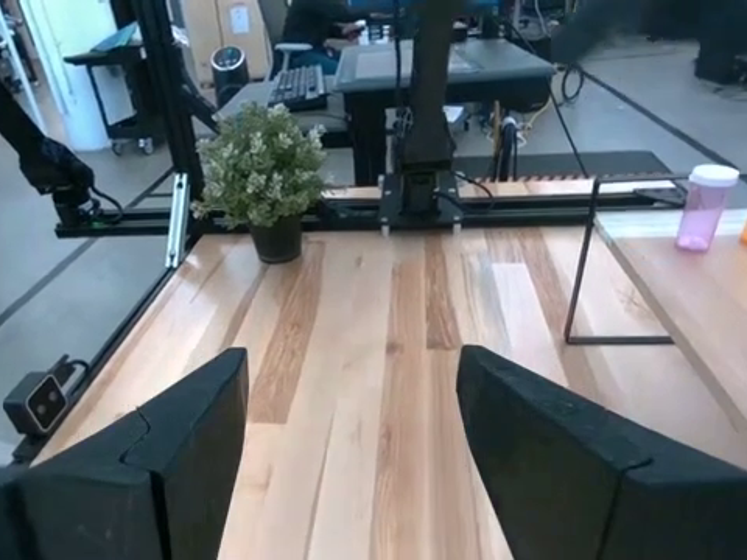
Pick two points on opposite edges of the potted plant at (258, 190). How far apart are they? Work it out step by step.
Real size ≈ 19.4 cm
Opposite edges: (253, 243), (267, 107)
Apparent size = √((267 − 253)² + (243 − 107)²) = 137 px
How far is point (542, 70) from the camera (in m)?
1.056
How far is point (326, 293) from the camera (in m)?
0.667
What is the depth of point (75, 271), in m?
2.740
